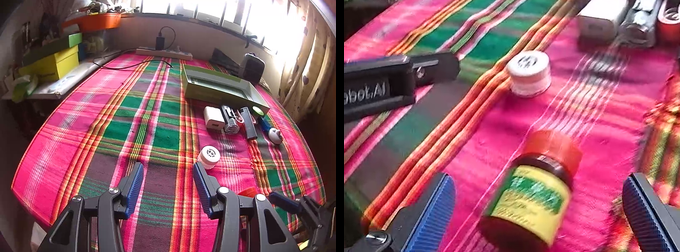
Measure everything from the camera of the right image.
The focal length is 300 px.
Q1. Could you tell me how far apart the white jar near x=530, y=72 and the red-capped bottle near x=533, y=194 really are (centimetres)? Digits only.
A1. 9.3

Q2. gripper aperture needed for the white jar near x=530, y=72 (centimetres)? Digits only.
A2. 2.7

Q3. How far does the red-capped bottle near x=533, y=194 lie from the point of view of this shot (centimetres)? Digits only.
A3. 11.0

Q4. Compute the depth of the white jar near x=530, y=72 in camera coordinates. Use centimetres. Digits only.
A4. 18.6

